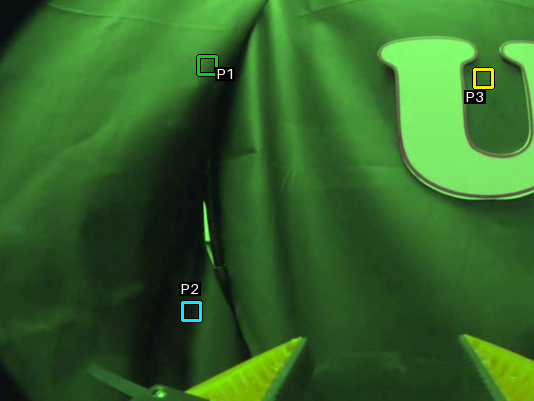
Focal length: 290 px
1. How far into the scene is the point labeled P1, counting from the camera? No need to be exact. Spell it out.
thirty-seven centimetres
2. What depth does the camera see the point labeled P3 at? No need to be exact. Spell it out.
twenty-six centimetres
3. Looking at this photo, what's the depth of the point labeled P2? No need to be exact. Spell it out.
thirty-eight centimetres
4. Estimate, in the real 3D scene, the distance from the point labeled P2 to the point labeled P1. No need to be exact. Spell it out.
thirty-seven centimetres
